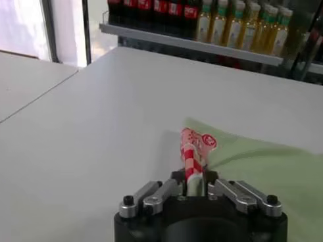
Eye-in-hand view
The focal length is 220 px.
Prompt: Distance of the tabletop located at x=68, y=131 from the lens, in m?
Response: Looks like 0.280 m.

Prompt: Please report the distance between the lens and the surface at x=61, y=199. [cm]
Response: Roughly 20.3 cm from the viewpoint.

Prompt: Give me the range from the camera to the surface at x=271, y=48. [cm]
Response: The surface at x=271, y=48 sits about 99.0 cm away.

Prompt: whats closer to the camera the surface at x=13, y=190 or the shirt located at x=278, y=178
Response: The nearer one is the surface at x=13, y=190.

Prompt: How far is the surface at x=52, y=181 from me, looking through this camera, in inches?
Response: I'd estimate 8.6 in.

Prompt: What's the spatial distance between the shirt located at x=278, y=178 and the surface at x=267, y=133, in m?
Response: They're about 0.094 m apart.

